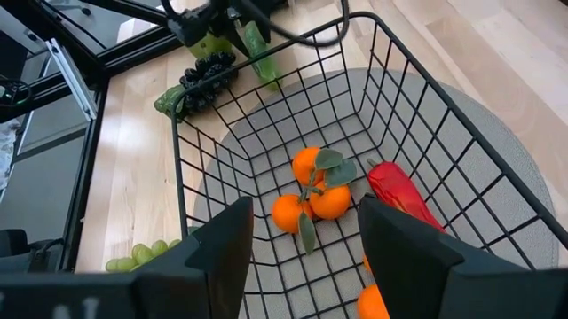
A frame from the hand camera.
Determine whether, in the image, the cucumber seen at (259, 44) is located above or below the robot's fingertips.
Above.
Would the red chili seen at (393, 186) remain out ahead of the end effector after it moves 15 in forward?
No.
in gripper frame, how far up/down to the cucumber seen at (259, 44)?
2.7 in up.
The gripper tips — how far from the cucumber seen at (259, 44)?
16.3 in.
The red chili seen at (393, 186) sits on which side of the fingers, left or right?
Right.
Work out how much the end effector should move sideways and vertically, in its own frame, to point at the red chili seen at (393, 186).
3.8 in right, 2.6 in down.
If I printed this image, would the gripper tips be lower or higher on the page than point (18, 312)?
Higher.
